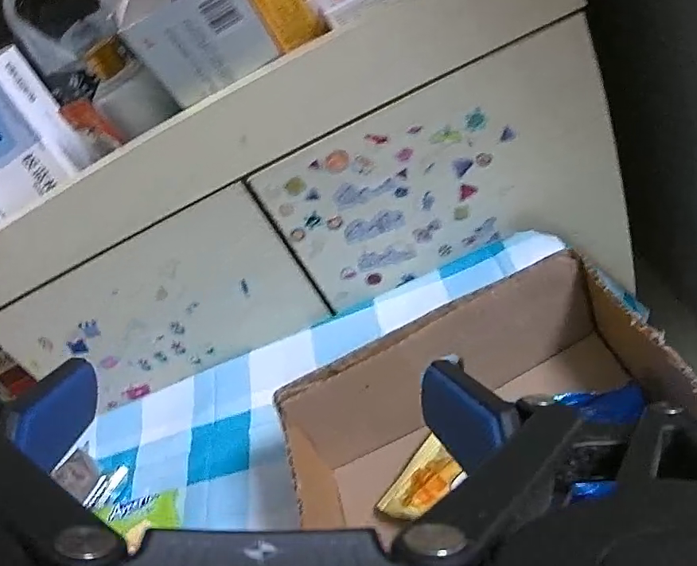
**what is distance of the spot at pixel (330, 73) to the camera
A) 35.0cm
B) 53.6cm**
A

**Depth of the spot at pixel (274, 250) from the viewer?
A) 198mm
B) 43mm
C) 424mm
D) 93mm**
C

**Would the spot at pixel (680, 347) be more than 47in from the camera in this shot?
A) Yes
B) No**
B

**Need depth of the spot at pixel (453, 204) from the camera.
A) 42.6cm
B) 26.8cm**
A

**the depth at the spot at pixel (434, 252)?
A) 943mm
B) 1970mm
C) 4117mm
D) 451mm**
D

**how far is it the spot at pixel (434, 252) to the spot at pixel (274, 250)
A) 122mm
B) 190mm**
A

